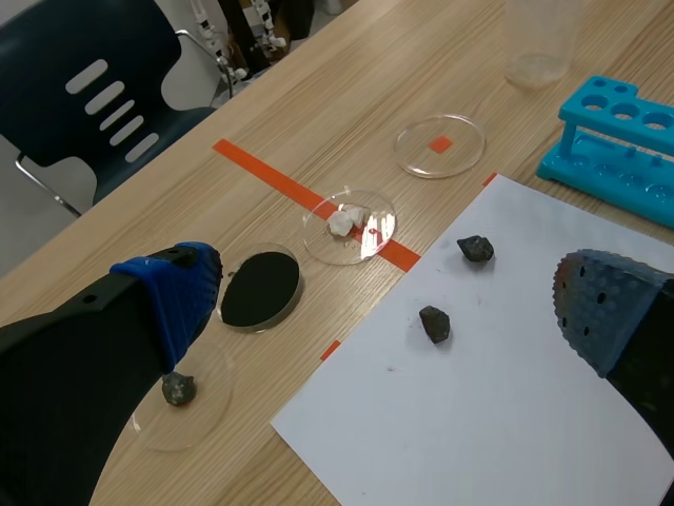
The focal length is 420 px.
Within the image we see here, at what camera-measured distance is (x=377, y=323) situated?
33.5 centimetres

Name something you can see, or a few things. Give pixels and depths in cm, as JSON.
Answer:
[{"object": "paper", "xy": [495, 421], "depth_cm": 27.4}, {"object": "dark stone", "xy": [178, 388], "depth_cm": 32.6}]

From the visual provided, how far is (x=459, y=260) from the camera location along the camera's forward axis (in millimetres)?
349

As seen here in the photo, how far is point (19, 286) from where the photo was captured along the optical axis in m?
0.472

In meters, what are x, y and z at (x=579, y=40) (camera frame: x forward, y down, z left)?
(0.473, -0.255, -0.276)

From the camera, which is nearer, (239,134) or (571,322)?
(571,322)

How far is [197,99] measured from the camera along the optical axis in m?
1.830

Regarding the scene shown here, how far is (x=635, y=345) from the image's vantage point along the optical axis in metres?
0.082

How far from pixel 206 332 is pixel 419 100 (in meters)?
0.346

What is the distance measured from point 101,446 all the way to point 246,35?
2.146m

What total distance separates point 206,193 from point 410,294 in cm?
27.7

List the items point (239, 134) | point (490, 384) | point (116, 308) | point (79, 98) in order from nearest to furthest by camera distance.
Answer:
point (116, 308) < point (490, 384) < point (239, 134) < point (79, 98)

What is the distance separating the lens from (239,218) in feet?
1.458

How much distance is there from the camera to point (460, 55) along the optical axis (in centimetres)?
51.2

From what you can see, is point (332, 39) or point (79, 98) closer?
point (332, 39)

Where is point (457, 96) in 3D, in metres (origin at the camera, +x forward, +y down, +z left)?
(0.469, -0.187, -0.133)

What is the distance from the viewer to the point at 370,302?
34.8 cm

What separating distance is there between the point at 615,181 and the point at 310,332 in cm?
28.2
